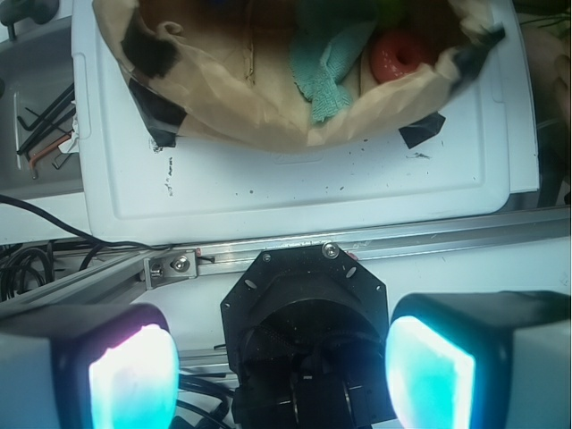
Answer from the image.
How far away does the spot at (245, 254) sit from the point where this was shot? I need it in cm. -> around 30 centimetres
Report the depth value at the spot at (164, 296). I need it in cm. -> around 31 centimetres
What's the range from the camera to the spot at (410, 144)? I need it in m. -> around 0.29 metres
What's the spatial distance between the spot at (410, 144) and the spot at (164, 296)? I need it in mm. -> around 300 millimetres
